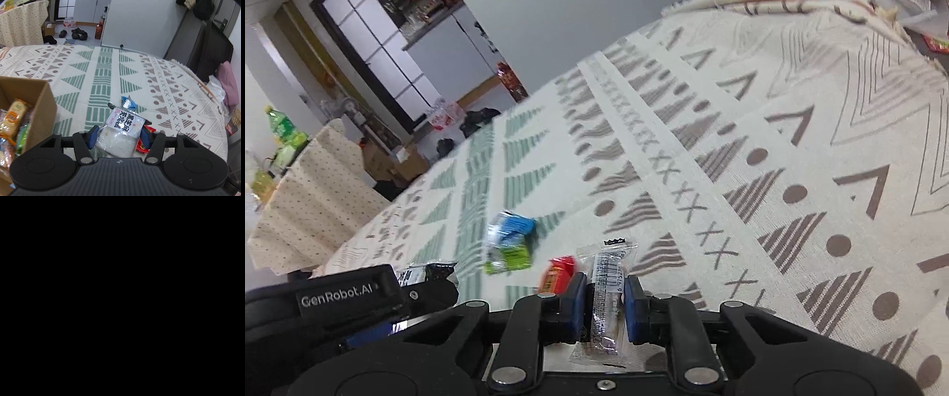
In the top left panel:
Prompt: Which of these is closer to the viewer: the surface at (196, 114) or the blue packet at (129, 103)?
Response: The blue packet at (129, 103).

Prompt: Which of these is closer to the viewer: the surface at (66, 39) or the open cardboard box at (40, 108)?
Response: The open cardboard box at (40, 108).

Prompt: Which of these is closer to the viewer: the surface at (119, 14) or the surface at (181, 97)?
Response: The surface at (181, 97).

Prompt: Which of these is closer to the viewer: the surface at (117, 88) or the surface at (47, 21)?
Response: The surface at (117, 88).

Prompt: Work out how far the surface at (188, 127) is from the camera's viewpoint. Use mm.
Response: 274 millimetres.

